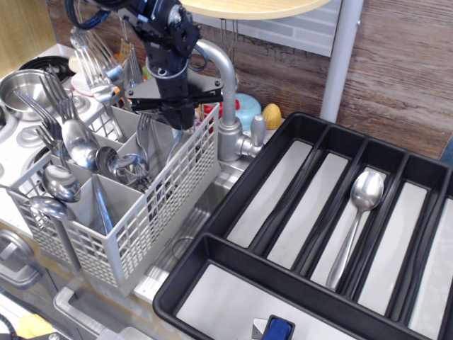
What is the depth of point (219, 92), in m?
0.464
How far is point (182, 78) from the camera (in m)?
0.423
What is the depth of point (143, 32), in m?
0.390
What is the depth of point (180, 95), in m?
0.446
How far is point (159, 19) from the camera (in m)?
0.325
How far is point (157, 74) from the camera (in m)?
0.405
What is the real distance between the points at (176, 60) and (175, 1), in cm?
7.0
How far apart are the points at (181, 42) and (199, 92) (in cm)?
8.0
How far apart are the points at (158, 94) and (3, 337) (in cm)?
26.8
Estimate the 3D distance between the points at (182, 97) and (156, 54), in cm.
6.8
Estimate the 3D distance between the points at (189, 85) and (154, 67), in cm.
5.4
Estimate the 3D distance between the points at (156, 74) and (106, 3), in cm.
12.8
